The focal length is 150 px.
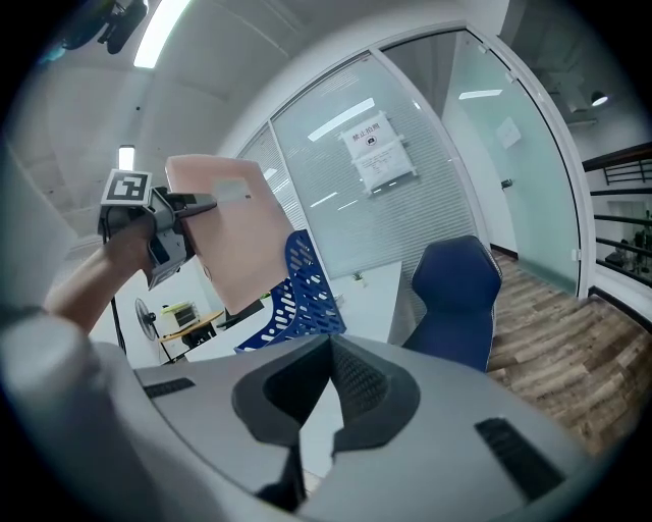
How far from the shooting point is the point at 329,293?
0.41 m

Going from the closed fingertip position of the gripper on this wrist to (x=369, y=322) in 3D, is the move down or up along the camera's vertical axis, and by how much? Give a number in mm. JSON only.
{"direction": "down", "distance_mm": 124}

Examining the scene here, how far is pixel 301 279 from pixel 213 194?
0.26 metres

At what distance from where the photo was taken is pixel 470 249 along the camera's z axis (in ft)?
1.83

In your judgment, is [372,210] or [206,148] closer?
[372,210]

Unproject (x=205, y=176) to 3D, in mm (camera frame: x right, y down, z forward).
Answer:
(-247, -165, 236)

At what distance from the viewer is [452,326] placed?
58.5 cm

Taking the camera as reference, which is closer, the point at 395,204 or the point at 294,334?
the point at 294,334

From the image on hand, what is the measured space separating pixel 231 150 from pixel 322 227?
62.55 inches

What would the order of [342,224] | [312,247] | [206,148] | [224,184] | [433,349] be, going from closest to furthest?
[224,184] < [312,247] < [433,349] < [342,224] < [206,148]

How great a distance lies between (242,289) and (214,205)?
162mm

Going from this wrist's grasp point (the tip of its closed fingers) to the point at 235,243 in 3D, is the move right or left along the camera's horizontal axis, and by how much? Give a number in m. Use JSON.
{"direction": "left", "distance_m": 0.167}

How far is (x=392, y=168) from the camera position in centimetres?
82.2

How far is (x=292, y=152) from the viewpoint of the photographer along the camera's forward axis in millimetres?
1104

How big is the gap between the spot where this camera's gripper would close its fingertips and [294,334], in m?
0.20

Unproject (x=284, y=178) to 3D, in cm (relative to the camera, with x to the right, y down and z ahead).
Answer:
(-38.0, -68.8, 119.7)

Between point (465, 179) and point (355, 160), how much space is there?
2.248 feet

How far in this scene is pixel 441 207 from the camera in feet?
2.49

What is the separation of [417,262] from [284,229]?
846mm

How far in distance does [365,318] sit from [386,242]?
0.65 meters

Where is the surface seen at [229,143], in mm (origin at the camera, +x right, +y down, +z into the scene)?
(-1234, -1443, 1439)

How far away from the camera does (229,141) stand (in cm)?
143.1

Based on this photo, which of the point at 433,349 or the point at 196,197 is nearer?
the point at 196,197

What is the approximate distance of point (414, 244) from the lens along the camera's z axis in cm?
88.0

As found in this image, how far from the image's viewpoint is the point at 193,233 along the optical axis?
0.655ft

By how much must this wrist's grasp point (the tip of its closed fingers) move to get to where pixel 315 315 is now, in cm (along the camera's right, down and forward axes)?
(-2.5, 7.6, 23.6)

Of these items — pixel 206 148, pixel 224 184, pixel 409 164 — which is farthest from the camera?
pixel 206 148
